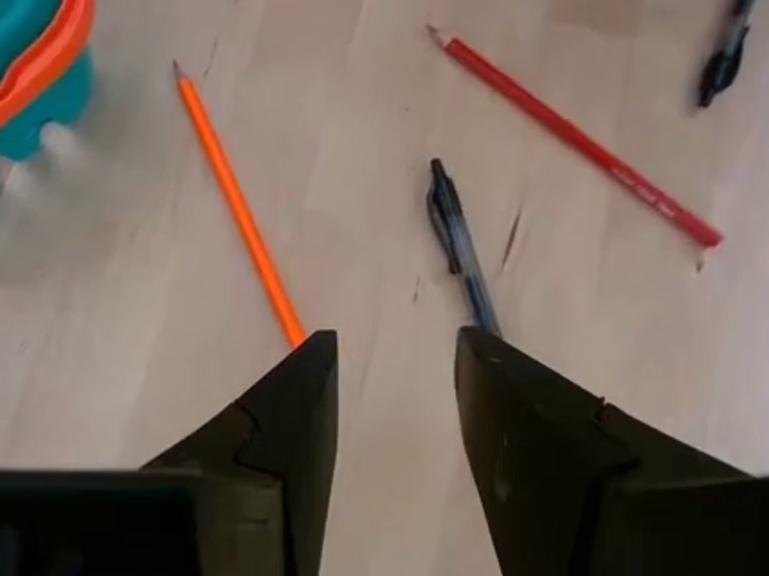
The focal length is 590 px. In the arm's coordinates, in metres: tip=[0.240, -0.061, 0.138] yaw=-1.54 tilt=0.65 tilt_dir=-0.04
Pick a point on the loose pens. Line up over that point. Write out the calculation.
Loose pens: pixel (461, 249)
Spot straight below the gripper: (337, 403)
Error right in the image ≈ 0.057 m
Error up in the image ≈ 0.068 m
Image right, in the arm's axes = (cos(yaw), sin(yaw)) = (cos(-1.54), sin(-1.54)) = (0.031, -1.000)
Image up, in the arm's axes = (-sin(yaw), cos(yaw)) = (1.000, 0.031)
Move = error right × image right + error up × image up = 0.057 × (0.031, -1.000) + 0.068 × (1.000, 0.031) = (0.070, -0.055) m
New position = tip + move = (0.240, -0.061) + (0.070, -0.055) = (0.310, -0.116) m
Distance to move = √(0.070² + (-0.055)²) = 0.089 m
Lined up to begin with (within 0.02 m)? 0.089 ≥ 0.02, so no
